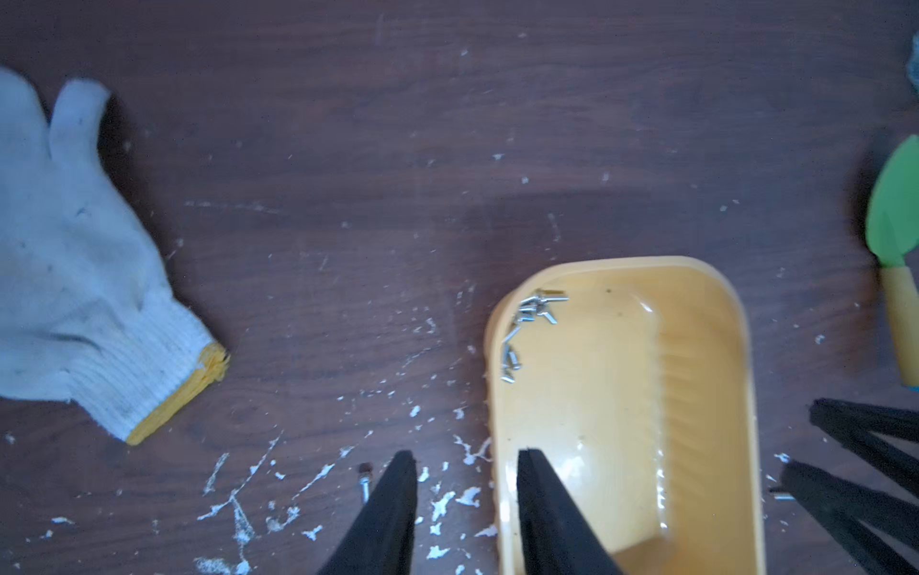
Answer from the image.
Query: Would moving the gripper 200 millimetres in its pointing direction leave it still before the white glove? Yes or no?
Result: no
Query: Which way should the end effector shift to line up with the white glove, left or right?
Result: left
